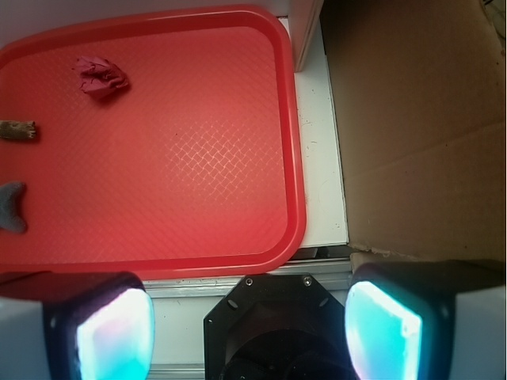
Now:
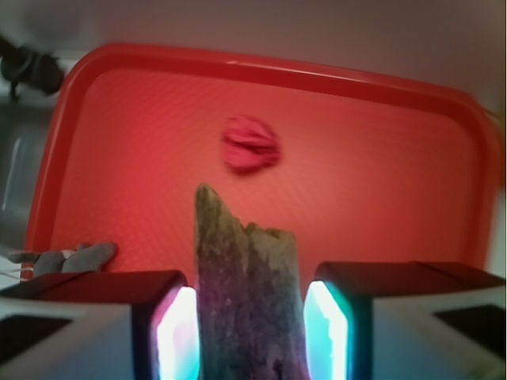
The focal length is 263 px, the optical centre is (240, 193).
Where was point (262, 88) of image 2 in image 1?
[111, 41]
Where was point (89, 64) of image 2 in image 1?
out of view
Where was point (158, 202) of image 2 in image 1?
[50, 142]
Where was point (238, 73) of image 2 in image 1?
[91, 35]
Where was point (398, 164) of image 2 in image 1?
[216, 68]
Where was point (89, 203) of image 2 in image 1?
[1, 159]
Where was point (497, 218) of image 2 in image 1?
[304, 87]
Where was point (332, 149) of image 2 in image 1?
[167, 70]
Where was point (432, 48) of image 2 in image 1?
out of view
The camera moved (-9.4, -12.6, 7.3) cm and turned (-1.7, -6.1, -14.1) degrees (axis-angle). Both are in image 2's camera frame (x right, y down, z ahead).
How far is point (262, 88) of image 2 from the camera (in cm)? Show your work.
Same point in image 1: (111, 41)
Lens distortion: too large to triangulate
Estimated depth ≈ 23.6 cm
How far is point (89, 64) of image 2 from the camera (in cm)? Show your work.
Same point in image 1: out of view, so can't triangulate
Estimated depth ≈ 24.9 cm
